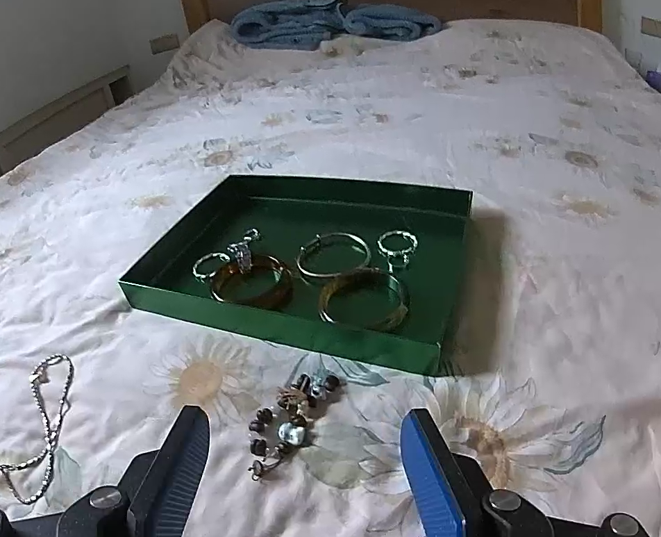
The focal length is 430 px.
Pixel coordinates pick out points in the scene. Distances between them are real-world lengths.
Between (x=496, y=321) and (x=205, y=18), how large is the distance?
196.9 cm

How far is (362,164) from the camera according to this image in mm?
581

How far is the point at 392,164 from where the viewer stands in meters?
0.571

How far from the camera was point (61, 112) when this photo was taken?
157.1 centimetres

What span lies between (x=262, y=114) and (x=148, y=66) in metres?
1.546

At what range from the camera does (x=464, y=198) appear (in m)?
0.436

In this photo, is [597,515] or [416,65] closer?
[597,515]

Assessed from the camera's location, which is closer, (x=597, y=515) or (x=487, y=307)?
(x=597, y=515)

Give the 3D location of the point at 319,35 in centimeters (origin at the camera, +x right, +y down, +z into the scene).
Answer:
(-3.0, -83.5, 137.0)

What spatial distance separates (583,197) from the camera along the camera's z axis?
449mm

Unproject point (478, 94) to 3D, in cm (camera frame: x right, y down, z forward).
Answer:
(32.3, -38.1, 84.0)

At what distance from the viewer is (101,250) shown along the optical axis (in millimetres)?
496

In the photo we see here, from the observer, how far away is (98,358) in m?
0.341

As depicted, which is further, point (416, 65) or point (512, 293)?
point (416, 65)

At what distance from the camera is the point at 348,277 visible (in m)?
0.376

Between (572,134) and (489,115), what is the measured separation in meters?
0.159

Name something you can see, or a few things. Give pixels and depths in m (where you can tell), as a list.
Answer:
- dark beaded bracelet (289, 422)
- silver chain necklace (56, 415)
- green tray (282, 328): 0.320 m
- folded blue towel (330, 19): 1.353 m

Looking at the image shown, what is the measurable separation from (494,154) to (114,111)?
115.9 centimetres
